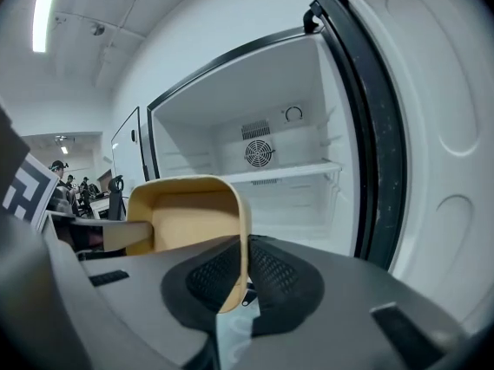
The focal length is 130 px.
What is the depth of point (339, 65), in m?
0.118
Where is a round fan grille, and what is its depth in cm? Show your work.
Pixel: (255, 152)
Opposite edges: (249, 143), (268, 162)
Size in the image = sqrt((268 - 249)^2 + (162 - 143)^2) = 27 px
True size: about 8.4 cm
Depth = focal length * true size / size in the image = 130 * 8.4 / 27 = 40.4 cm
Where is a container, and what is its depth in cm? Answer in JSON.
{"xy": [187, 219], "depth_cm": 14.8}
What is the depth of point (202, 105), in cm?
29.1
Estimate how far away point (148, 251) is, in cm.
14.4
